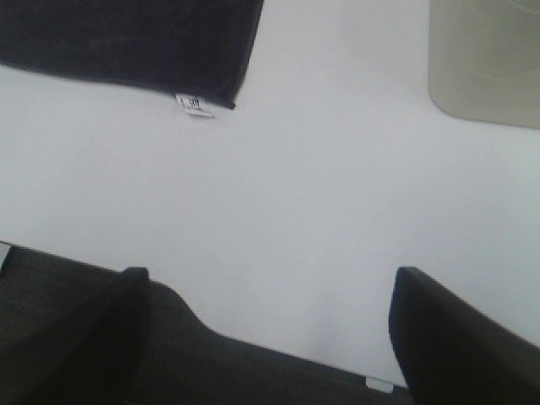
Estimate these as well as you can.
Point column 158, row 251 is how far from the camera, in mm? 338 millimeters
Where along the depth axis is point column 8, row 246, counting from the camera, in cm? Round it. 35 centimeters
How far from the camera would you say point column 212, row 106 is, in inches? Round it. 15 inches
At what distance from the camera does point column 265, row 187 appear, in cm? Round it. 36 centimeters
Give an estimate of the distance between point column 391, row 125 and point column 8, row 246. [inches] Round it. 13 inches
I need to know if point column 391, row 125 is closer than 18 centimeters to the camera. nope
